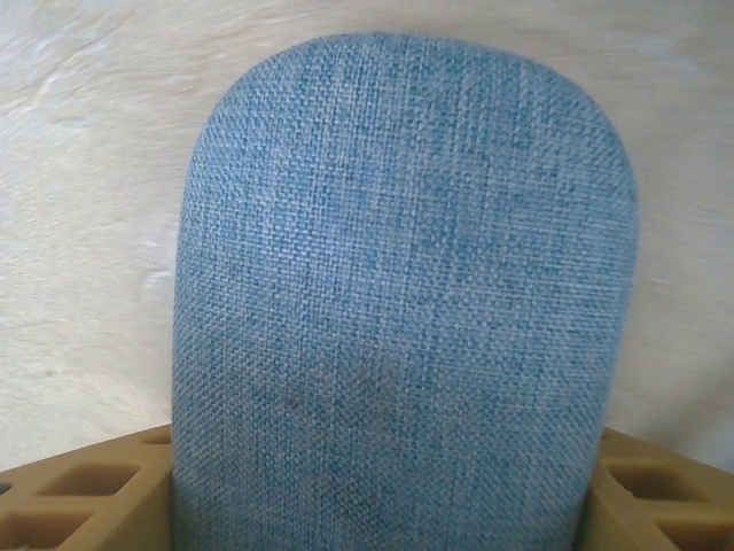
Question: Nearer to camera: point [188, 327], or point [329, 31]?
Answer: point [188, 327]

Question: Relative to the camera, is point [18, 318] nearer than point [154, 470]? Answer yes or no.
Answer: no

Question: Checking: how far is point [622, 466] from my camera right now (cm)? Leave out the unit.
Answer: 6.9

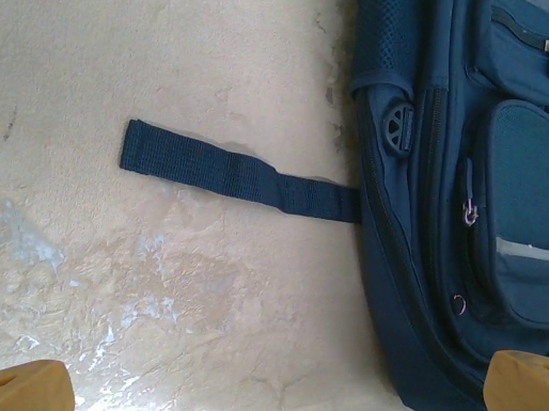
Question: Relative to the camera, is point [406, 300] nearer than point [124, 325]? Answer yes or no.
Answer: no

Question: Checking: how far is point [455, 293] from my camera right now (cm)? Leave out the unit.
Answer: 26.8

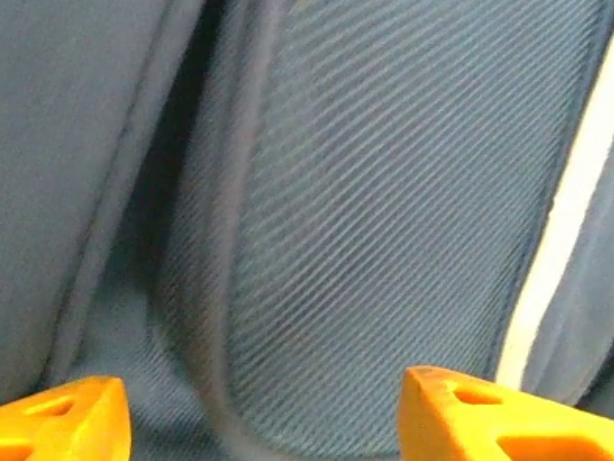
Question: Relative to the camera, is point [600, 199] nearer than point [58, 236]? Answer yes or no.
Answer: no

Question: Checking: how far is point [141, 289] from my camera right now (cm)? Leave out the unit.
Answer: 10.0

